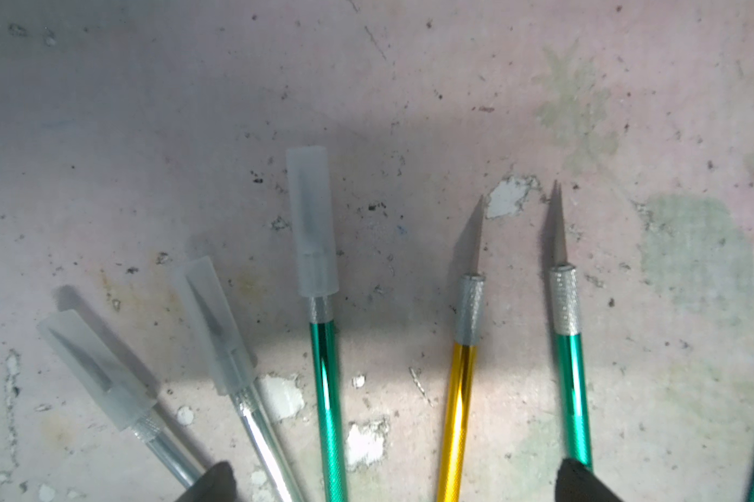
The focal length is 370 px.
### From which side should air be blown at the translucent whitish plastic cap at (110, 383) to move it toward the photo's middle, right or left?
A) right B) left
B

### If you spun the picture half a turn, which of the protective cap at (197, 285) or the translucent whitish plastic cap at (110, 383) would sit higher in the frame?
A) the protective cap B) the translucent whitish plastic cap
B

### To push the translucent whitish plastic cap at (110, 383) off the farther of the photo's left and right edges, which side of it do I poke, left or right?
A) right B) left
B

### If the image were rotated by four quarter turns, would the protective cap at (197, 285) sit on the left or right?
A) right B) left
B

